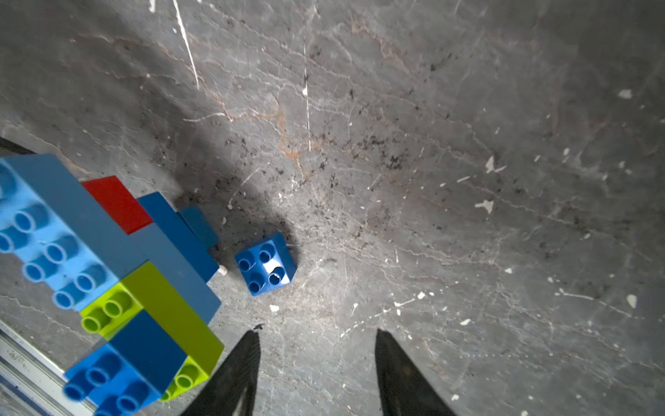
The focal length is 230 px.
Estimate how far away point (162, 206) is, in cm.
15.5
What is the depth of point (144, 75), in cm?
16.7
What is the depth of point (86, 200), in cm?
11.3
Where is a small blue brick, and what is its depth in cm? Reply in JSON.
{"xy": [266, 265], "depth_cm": 16.1}
